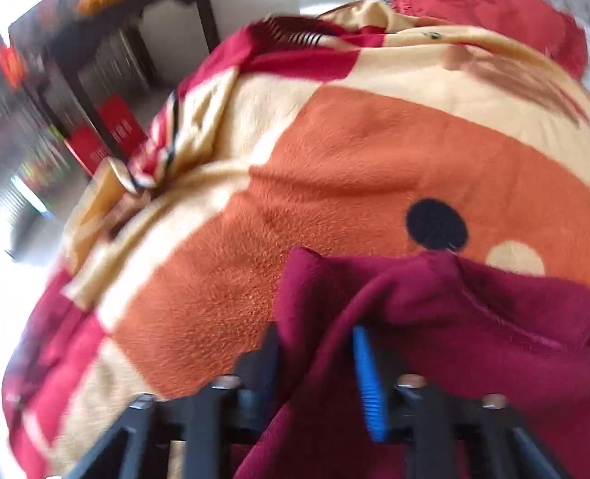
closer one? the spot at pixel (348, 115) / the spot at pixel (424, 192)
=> the spot at pixel (424, 192)
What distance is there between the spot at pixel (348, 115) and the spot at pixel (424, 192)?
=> 75 millimeters
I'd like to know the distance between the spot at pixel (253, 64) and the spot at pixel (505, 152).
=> 218 millimeters
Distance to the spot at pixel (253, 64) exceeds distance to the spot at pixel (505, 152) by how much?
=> 92 millimeters
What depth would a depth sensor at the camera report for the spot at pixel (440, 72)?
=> 180 millimeters
